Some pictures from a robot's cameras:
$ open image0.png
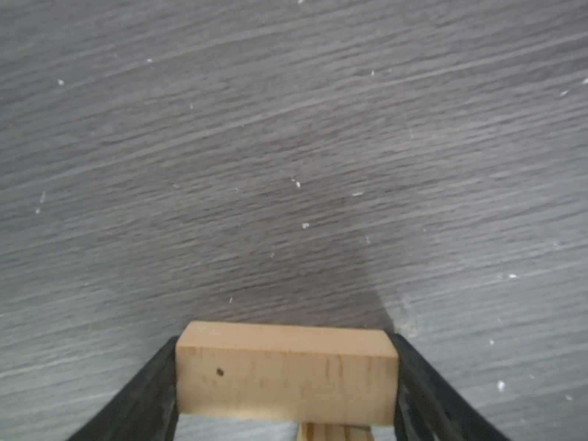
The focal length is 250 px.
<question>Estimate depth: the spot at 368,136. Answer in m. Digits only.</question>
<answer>0.089</answer>
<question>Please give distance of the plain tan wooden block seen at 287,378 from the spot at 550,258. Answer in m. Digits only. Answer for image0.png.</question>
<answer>0.103</answer>
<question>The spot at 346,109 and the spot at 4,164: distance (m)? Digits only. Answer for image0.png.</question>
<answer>0.129</answer>
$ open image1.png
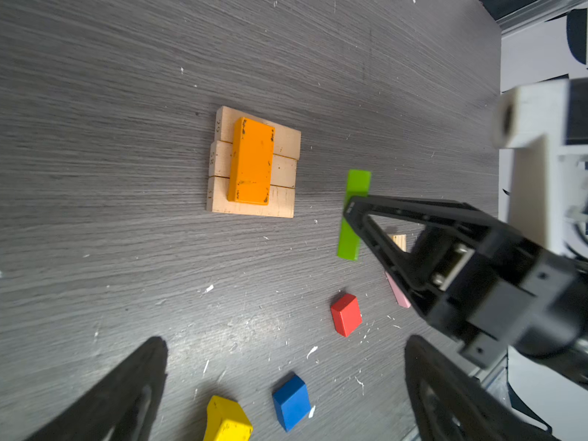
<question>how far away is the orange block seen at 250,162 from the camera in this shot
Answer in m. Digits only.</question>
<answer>0.180</answer>
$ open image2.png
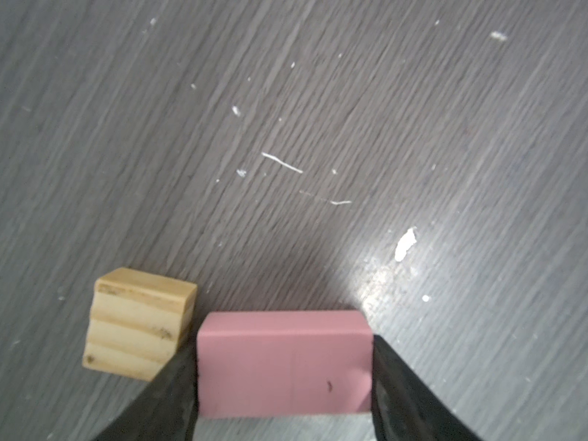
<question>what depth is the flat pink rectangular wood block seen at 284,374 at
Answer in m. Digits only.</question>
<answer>0.080</answer>
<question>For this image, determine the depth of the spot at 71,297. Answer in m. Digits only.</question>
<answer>0.091</answer>
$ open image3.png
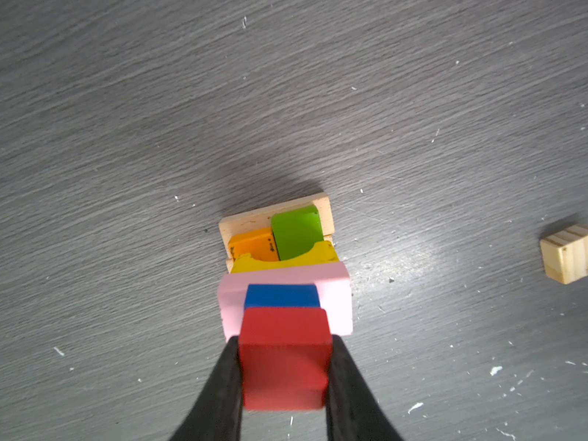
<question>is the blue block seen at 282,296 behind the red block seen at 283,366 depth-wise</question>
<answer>Yep.</answer>
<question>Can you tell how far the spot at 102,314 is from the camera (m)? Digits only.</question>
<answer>0.187</answer>
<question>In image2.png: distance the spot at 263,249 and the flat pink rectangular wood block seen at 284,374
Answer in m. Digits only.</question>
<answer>0.039</answer>
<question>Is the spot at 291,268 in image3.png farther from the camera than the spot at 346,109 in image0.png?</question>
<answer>Yep.</answer>
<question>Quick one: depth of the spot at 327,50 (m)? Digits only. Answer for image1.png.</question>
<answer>0.261</answer>
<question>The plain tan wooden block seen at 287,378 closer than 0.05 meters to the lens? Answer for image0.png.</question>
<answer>Nope.</answer>
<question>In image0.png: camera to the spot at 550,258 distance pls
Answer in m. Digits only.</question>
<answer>0.096</answer>
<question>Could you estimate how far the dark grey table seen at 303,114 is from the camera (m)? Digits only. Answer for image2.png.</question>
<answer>0.092</answer>
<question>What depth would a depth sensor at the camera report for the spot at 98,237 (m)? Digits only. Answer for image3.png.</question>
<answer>0.170</answer>
